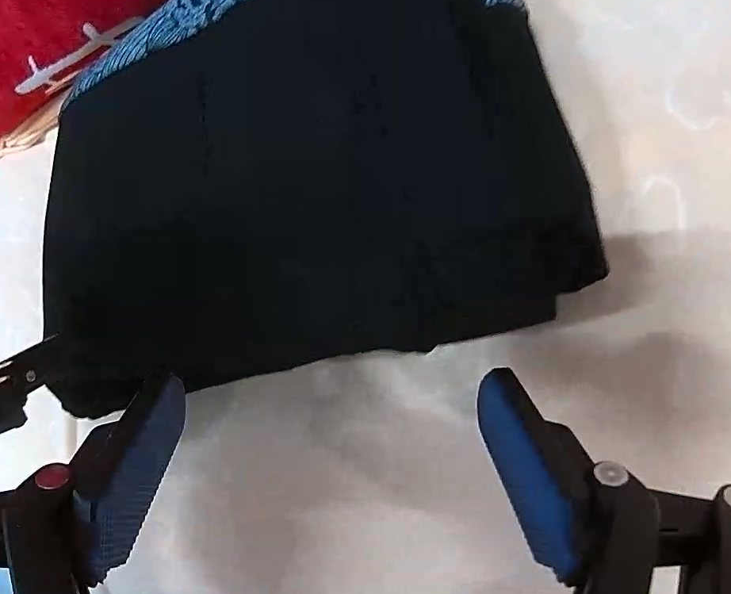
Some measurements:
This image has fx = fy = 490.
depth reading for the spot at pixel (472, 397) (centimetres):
20.3
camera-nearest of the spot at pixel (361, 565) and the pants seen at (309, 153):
pants seen at (309, 153)
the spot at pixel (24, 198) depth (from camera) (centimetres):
40.5
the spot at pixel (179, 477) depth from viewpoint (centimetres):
26.8
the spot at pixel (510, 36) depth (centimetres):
16.1
